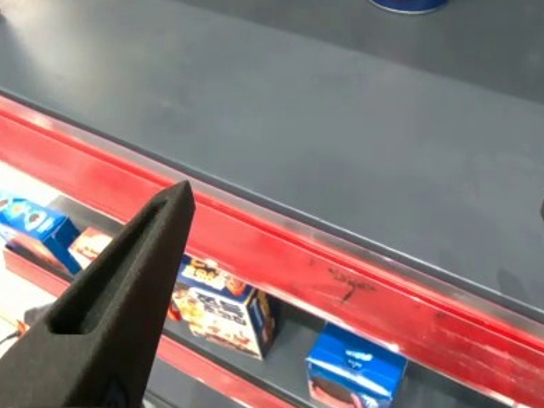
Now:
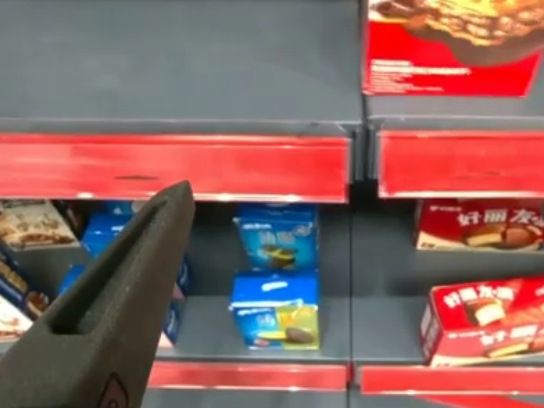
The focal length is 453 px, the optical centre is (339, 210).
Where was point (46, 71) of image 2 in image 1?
[480, 194]
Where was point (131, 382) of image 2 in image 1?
on the gripper
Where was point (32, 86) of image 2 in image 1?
[467, 213]
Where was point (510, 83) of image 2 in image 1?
out of view
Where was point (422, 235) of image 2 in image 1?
out of view
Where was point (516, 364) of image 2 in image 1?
out of view
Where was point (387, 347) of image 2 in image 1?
out of view
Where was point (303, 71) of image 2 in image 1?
out of view
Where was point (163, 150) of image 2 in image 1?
out of view
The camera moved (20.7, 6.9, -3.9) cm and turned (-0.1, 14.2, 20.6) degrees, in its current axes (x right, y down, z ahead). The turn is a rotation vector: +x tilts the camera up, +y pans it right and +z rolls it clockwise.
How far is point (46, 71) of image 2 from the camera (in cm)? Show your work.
In image 1: (480, 194)
Lens distortion: small
With the camera's turn undone = (480, 194) rotated by (0.1, -14.2, -20.6) degrees = (352, 167)
Shift in x = 352 − 46 = 306 px
Pixels from centre = 352 − 339 = 13 px
Depth = (focal length × move right − pixels from centre × move ahead) / shift = (453 × 20.7 − 13 × (-3.9)) / 306 = (9377.1 − (-50.7)) / 306 = 9427.8 / 306 = 30.8 cm
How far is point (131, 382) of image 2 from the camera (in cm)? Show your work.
In image 1: it moves with the camera, so can't triangulate
Depth by eye ≈ 8.3 cm
